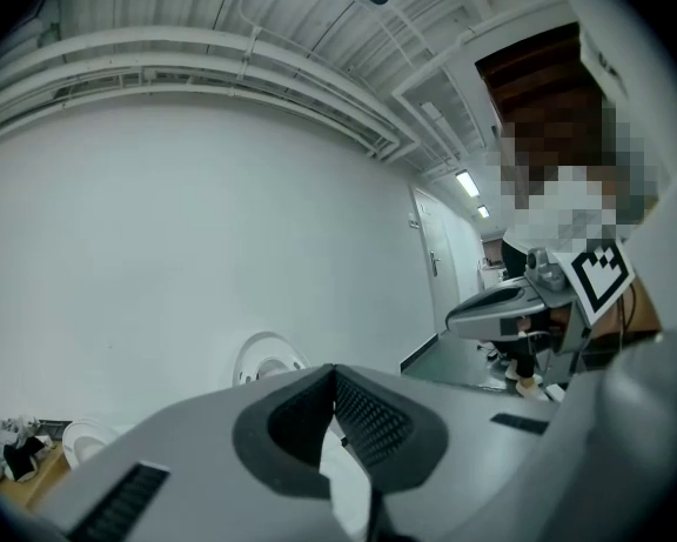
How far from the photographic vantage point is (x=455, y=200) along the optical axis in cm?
354.1

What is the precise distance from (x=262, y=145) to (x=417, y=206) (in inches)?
74.60

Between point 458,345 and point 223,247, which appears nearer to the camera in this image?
point 223,247

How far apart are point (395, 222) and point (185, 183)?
171.9cm

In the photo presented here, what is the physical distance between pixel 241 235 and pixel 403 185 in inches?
78.80

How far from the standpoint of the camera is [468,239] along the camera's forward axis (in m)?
3.549

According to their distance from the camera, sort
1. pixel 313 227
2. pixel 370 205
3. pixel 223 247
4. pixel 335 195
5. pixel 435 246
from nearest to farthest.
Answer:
pixel 223 247 → pixel 313 227 → pixel 335 195 → pixel 370 205 → pixel 435 246

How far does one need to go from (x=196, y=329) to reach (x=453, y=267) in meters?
3.093

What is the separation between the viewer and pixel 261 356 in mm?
723

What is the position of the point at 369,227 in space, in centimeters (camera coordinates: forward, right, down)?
(146.4, 26.2, -36.6)

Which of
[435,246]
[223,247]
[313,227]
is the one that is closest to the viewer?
[223,247]

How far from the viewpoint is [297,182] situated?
3.663 ft

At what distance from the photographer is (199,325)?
643 millimetres

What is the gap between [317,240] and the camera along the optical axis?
1.125 m

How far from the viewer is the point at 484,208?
3471 millimetres

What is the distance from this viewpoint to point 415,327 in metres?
1.628

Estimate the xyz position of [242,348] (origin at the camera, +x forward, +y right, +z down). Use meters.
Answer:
(0.680, -0.420, 0.343)

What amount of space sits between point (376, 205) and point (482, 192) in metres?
3.214

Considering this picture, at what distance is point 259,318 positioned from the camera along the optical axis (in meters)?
0.814

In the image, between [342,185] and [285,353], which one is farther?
[342,185]

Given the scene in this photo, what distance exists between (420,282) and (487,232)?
440.2cm

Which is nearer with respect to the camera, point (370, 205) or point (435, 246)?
point (370, 205)

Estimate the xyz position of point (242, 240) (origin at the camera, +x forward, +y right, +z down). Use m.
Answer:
(0.840, -0.493, -0.162)
